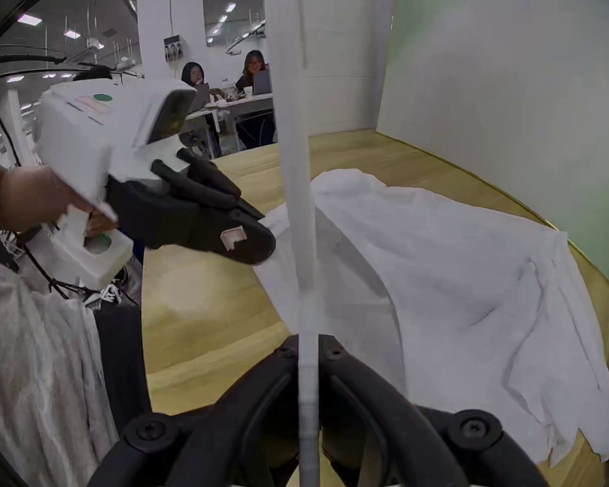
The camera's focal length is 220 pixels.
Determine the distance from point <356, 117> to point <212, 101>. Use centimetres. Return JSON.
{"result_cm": 132.4}
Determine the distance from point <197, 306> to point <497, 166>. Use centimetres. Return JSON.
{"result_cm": 65.2}
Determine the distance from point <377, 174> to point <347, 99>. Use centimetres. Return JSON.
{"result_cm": 39.3}
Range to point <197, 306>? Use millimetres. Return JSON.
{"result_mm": 230}
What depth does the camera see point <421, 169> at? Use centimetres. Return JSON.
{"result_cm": 46.9}
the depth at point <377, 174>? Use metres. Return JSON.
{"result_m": 0.444}
